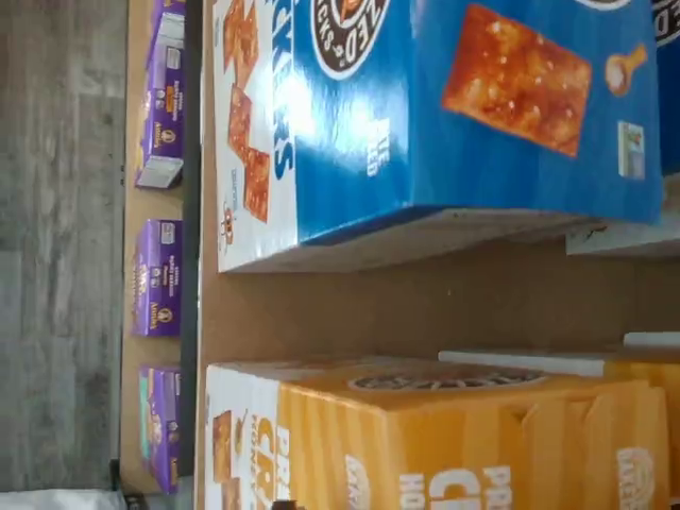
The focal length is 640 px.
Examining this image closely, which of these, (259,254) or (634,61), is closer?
(634,61)

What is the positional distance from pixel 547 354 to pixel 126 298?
0.775 m

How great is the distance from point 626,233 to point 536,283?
60 mm

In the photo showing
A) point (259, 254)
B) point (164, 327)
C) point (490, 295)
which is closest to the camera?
point (259, 254)

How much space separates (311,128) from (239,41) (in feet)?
0.348

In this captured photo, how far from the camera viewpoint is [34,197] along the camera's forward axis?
3.155ft

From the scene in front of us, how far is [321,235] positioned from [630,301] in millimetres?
317

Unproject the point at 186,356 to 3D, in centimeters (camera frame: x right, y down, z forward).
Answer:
(-9.2, 5.1, 36.3)

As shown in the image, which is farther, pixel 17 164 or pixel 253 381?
pixel 17 164

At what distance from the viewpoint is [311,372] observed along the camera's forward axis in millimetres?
224

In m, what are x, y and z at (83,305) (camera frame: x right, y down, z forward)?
(-0.401, 0.059, 0.973)

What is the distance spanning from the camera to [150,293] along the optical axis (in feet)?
2.457

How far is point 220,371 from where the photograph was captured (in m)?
0.281

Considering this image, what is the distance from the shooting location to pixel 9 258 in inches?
37.02

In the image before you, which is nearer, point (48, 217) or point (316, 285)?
point (316, 285)

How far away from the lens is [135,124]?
0.948 meters

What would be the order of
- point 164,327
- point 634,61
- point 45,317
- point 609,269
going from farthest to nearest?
point 45,317
point 164,327
point 609,269
point 634,61

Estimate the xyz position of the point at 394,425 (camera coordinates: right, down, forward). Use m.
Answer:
(0.009, 0.031, 0.125)

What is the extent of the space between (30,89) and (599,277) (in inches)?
35.09

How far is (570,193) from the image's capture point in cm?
14.4

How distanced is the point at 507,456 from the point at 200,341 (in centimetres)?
22.0

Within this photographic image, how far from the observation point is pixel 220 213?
1.043 feet

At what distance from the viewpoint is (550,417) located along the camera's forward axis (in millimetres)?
137
